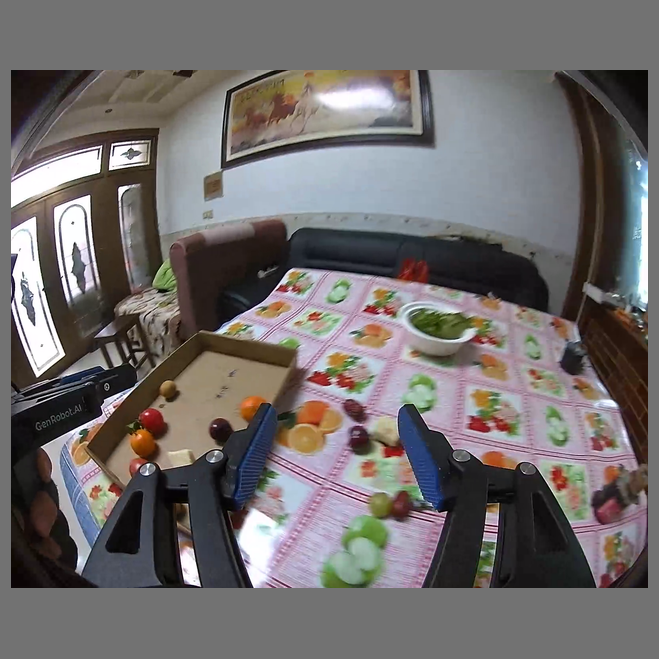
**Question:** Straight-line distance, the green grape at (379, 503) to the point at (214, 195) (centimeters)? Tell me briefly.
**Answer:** About 276.3 cm apart.

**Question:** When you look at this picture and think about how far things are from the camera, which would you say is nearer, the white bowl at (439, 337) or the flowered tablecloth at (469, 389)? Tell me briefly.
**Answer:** The flowered tablecloth, I think.

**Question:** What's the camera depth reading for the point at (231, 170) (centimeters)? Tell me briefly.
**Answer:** 175.4 cm.

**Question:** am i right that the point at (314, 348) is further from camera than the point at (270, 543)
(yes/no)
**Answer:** yes

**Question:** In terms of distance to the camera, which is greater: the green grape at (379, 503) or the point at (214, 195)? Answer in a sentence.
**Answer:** That's the point at (214, 195).

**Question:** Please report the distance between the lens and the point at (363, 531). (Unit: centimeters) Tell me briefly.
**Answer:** Approximately 18.0 cm.

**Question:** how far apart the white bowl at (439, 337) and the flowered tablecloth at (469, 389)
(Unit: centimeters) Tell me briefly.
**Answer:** ~11.3 cm

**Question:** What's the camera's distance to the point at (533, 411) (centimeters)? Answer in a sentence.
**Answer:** The point at (533, 411) sits about 28.9 cm away.

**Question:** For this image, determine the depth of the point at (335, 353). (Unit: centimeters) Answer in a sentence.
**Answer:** Its depth is about 43.4 cm.

